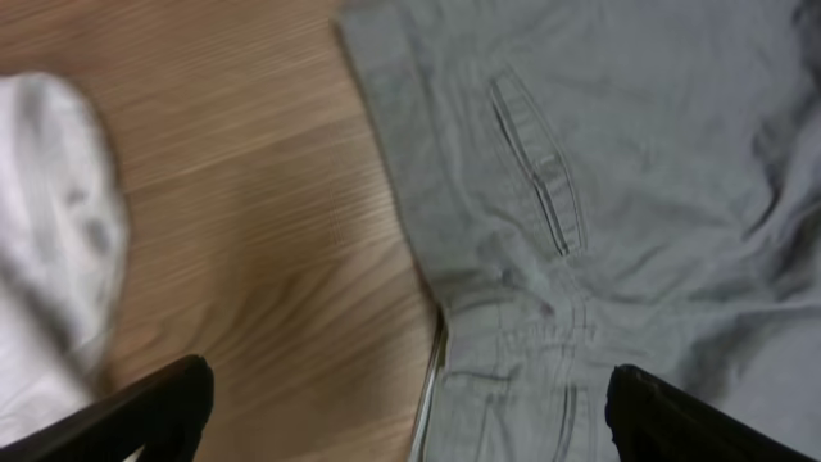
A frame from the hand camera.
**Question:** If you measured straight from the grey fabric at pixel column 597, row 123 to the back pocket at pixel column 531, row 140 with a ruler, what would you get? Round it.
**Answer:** about 0.05 m

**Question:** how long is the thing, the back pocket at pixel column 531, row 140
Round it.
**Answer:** about 0.14 m

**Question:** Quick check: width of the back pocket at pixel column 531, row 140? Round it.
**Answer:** about 0.03 m

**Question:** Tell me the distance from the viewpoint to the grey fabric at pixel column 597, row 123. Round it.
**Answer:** about 0.30 m

